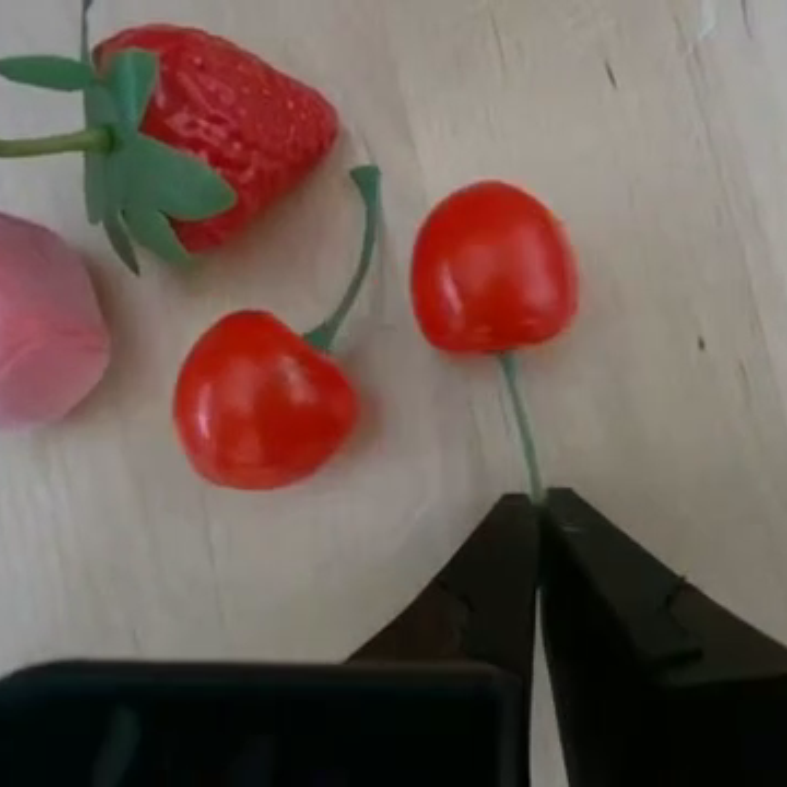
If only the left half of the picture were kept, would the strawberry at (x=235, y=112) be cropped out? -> no
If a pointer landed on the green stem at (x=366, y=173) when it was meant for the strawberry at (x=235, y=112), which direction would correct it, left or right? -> left
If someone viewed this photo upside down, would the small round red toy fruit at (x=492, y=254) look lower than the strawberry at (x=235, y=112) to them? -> no
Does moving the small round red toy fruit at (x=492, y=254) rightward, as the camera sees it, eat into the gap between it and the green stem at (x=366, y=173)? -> no
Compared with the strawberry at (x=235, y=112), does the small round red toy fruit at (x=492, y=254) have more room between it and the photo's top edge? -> yes
